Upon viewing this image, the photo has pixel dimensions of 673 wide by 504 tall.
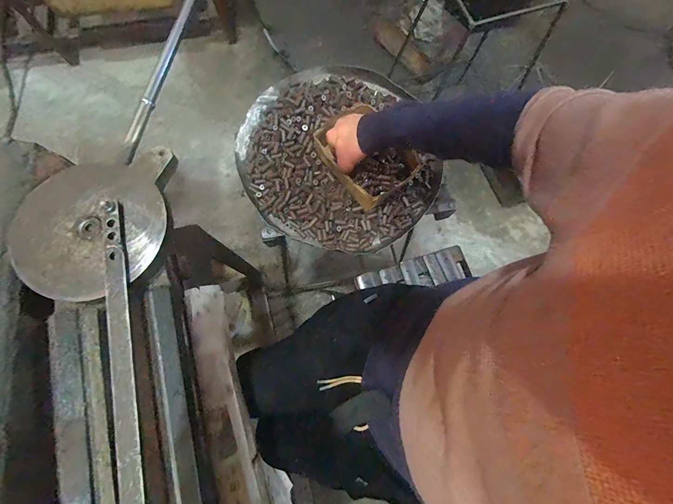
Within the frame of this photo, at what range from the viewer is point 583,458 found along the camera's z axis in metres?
0.162

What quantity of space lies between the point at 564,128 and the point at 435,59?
141.3cm

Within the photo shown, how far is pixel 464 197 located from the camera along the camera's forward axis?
1.366 meters

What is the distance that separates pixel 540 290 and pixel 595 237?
0.155 feet

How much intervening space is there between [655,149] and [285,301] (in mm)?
1111

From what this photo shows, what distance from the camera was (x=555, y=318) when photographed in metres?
0.198

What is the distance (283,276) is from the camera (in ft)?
4.007

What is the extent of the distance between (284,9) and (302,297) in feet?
4.643

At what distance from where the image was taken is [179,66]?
4.533 ft

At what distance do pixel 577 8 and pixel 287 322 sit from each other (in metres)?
1.374

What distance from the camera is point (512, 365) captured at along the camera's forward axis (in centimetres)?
20.6

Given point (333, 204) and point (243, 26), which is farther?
point (243, 26)

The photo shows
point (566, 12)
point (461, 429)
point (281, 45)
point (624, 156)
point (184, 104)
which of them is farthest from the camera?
point (281, 45)

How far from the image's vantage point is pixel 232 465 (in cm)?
47.7

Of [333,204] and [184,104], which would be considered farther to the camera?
[184,104]

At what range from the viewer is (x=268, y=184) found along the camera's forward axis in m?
0.583

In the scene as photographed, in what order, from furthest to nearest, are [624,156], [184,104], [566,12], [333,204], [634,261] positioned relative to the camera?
[184,104] → [566,12] → [333,204] → [624,156] → [634,261]

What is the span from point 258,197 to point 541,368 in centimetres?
51.7

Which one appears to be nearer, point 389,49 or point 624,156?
point 624,156

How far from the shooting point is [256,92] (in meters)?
1.540

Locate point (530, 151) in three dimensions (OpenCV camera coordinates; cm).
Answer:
(19.7, -10.2, 31.1)

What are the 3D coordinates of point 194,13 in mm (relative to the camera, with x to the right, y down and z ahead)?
(-625, -1046, 1346)

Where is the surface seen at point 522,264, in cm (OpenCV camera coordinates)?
(20.0, 1.4, 33.1)
